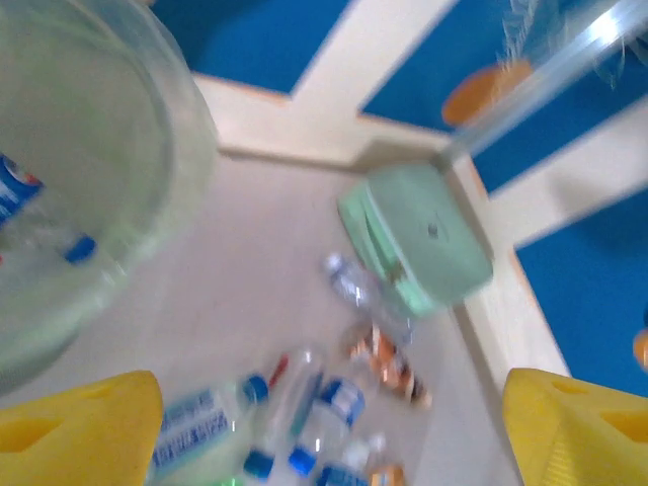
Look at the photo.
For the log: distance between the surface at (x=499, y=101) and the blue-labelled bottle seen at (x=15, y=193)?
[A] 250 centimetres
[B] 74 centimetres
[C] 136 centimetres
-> B
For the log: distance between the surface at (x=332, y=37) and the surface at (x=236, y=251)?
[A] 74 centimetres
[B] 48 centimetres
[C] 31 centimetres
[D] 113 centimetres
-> C
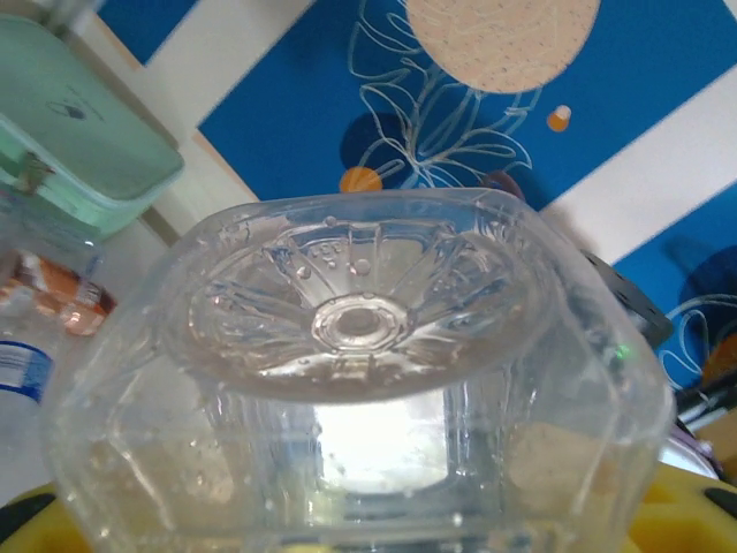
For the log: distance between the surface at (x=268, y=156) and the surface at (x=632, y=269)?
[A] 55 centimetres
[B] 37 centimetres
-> A
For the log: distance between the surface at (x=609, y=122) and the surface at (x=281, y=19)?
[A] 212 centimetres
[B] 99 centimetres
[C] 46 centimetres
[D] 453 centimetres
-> C
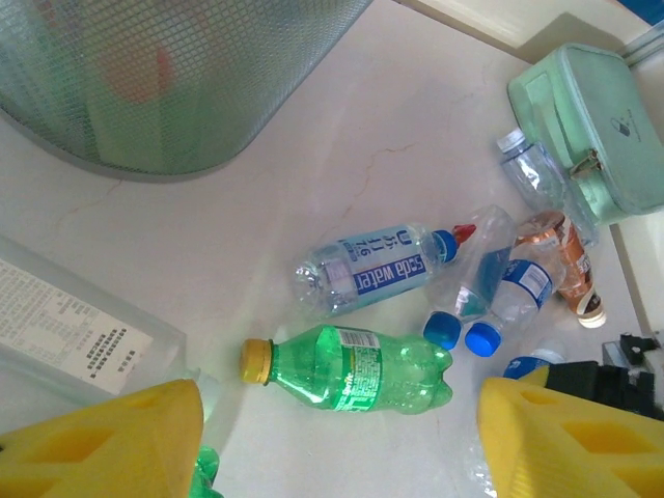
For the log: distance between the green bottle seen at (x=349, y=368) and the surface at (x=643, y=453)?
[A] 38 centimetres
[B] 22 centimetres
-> B
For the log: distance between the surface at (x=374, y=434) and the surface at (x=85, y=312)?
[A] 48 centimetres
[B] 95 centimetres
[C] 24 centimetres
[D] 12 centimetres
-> C
